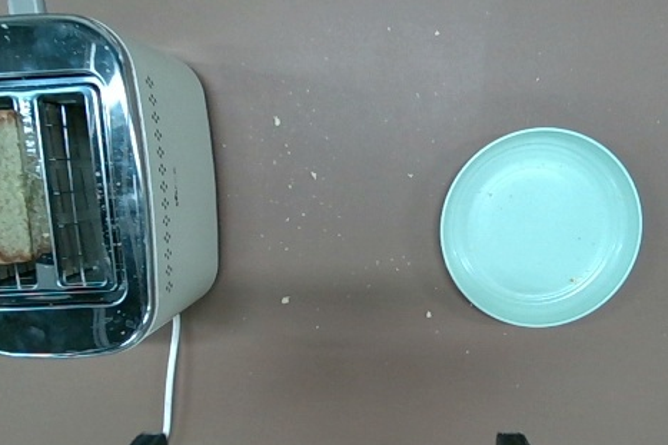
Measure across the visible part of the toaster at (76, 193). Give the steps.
Real size: about 24.2 cm
Opposite edges: (54, 14), (96, 354)
Size in pixels = sqrt((96 - 54)^2 + (354 - 14)^2) = 343 px
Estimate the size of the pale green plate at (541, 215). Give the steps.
Real size: about 19.9 cm
Opposite edges: (469, 299), (613, 155)
Size in pixels = sqrt((613 - 469)^2 + (299 - 155)^2) = 204 px
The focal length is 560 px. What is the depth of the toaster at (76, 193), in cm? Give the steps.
Distance = focal length * real size / size in pixels = 560 * 24.2 / 343 = 39.5 cm
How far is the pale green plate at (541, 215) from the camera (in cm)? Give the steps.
Distance = focal length * real size / size in pixels = 560 * 19.9 / 204 = 54.6 cm
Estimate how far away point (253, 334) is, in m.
0.59
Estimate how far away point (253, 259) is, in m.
0.58
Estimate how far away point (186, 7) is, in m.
0.55
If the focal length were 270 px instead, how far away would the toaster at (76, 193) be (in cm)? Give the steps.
Distance = focal length * real size / size in pixels = 270 * 24.2 / 343 = 19.0 cm
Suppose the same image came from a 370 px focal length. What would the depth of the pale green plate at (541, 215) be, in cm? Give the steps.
Distance = focal length * real size / size in pixels = 370 * 19.9 / 204 = 36.1 cm
